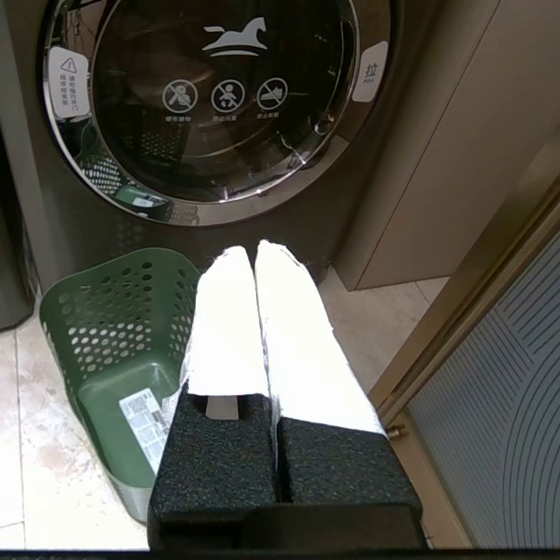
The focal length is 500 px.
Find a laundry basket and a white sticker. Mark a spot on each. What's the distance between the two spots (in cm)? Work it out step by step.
Laundry basket: pixel (117, 309), depth ≈ 93.8 cm
White sticker: pixel (65, 63), depth ≈ 65.4 cm
Gap across the image ≈ 34.0 cm
Depth gap = 93.8 - 65.4 = 28.4 cm
Distance = sqrt(gap across the image^2 + depth gap^2) = sqrt(34.0^2 + 28.4^2) = 44.3 cm
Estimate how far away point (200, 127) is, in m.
0.786
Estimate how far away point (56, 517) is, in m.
0.874
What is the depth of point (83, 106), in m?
0.705
